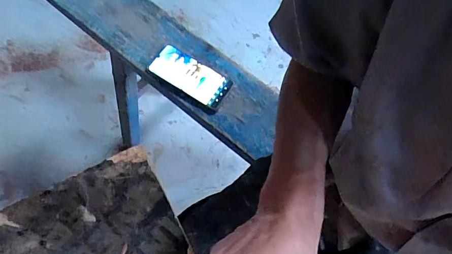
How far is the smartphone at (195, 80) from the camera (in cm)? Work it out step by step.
Opposite edges: (156, 56), (223, 97)
Physical size across the line of sight ≈ 16.0 cm
Size in the image = √((223 − 156)² + (97 − 56)²) = 79 px
Focal length ≈ 350 px
Distance from the camera = focal length × physical size / size in the image = 350 × 16.0 / 79 = 70.9 cm
